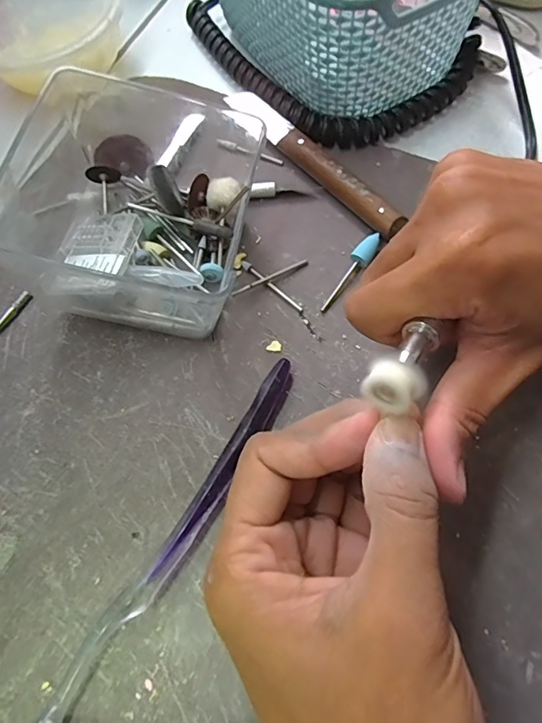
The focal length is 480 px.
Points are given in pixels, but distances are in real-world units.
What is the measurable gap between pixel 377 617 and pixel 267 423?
0.10 meters

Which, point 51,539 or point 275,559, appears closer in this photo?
point 275,559

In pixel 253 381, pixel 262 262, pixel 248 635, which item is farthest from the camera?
pixel 262 262

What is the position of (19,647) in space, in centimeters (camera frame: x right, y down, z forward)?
(-9.5, 10.7, 19.1)

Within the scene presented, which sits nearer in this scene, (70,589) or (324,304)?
(70,589)

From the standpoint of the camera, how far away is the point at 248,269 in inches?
9.64

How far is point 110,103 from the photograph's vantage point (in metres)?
0.21

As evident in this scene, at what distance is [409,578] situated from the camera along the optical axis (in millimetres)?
125

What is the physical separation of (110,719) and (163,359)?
0.453ft

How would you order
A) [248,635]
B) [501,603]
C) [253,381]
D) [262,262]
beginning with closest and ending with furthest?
1. [248,635]
2. [501,603]
3. [253,381]
4. [262,262]

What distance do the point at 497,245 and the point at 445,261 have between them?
16mm

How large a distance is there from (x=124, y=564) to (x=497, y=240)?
0.18m

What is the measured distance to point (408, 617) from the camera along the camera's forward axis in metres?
0.12

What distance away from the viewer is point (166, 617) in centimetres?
19.2

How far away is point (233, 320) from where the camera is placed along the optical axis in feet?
0.78

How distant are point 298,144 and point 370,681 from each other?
242 millimetres

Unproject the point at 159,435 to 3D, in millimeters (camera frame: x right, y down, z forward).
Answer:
(-50, 32, 218)

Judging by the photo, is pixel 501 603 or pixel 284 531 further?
pixel 501 603

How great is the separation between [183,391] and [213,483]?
48mm

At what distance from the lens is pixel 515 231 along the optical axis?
5.70 inches

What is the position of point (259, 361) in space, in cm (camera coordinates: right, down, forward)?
(-0.6, -0.1, 22.8)

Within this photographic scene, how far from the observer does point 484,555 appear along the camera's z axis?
0.19 m

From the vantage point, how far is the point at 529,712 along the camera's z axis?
17.4 cm
